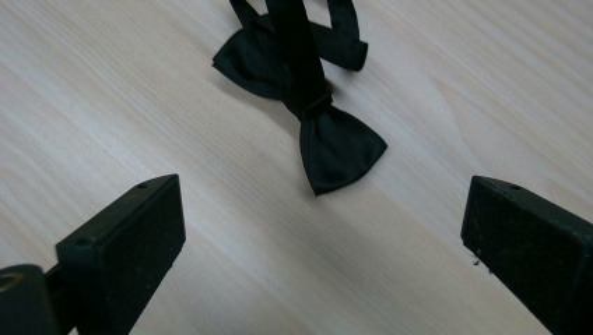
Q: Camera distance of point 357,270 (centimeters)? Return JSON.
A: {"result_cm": 16.6}
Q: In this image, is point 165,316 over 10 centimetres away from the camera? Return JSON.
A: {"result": true}
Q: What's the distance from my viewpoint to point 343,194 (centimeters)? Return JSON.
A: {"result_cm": 16.8}
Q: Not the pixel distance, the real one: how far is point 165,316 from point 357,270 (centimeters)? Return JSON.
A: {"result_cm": 10.6}
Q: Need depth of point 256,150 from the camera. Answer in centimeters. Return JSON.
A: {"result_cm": 16.9}
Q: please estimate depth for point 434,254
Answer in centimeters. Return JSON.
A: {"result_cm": 16.8}
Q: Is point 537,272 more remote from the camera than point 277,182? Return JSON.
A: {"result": false}
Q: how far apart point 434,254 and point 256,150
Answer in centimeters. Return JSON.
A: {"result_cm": 11.4}
